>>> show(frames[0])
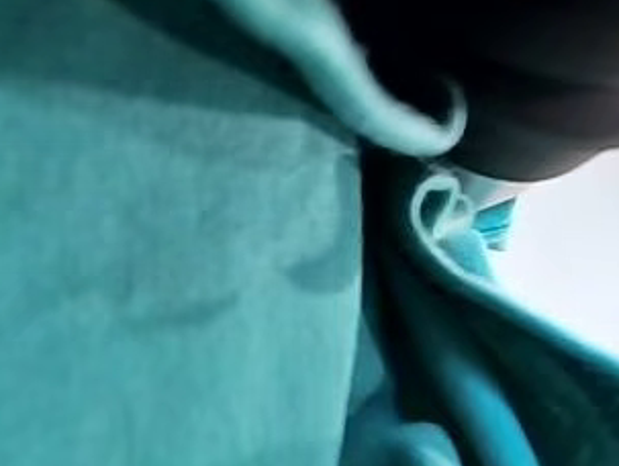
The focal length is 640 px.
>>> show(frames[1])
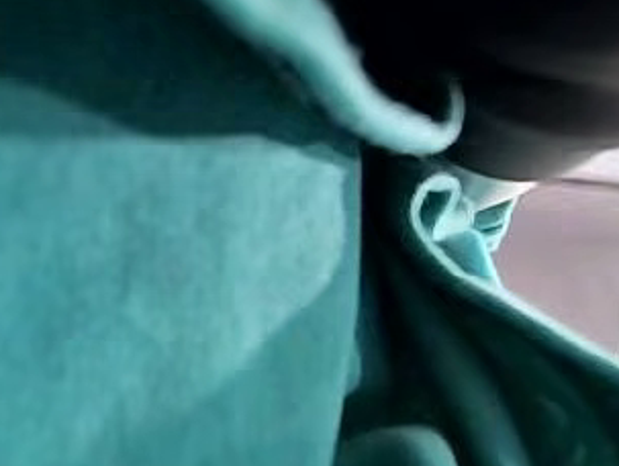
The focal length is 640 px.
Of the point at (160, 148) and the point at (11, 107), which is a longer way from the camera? The point at (160, 148), I'd say.
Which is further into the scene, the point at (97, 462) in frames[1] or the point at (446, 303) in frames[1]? The point at (446, 303) in frames[1] is farther.
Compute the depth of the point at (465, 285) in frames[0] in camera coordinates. 8.1 centimetres from the camera.
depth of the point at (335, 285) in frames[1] Its depth is about 8.0 centimetres.
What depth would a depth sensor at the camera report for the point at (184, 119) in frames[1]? 8.5 centimetres or so.
